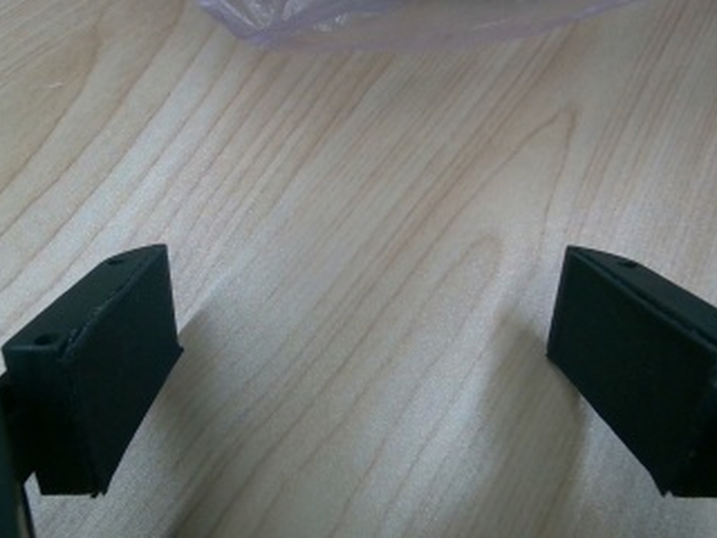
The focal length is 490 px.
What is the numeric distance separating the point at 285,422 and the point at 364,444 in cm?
1.6

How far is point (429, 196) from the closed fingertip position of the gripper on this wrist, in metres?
0.029

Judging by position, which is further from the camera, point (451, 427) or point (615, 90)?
point (615, 90)

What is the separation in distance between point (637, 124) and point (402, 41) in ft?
0.223

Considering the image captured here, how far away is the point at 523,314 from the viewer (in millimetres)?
107

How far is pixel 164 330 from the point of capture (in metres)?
0.083

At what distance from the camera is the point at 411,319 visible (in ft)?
0.343

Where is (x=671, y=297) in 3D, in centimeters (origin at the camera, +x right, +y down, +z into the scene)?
(4.6, 0.4, 7.5)

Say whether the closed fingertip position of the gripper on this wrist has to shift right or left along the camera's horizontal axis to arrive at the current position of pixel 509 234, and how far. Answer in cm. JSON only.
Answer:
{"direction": "right", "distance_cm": 3.3}

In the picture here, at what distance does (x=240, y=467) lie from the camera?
89 mm

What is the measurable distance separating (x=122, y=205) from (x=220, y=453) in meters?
0.063

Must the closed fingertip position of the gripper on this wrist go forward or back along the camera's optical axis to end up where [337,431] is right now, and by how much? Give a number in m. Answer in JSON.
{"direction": "back", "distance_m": 0.020}

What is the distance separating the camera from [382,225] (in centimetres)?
11.5

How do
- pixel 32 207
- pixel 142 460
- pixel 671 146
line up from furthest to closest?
pixel 671 146 > pixel 32 207 > pixel 142 460

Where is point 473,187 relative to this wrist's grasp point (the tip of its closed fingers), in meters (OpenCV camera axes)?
(0.026, -0.026, 0.008)

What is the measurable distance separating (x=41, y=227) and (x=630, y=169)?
0.145 m

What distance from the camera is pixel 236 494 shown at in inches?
3.43

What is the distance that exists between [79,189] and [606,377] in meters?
0.119

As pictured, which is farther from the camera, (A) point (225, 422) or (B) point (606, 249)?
(B) point (606, 249)

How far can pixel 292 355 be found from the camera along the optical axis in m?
0.100

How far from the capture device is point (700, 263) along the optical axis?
11.6 centimetres

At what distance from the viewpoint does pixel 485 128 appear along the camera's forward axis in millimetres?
130

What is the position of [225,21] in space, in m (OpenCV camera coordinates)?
(-0.040, -0.074, 0.142)

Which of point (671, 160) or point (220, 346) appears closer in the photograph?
point (220, 346)

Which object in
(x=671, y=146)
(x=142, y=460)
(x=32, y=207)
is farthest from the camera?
(x=671, y=146)

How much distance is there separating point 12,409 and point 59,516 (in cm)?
3.7

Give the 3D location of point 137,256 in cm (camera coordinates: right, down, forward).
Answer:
(-3.8, -0.2, 8.1)
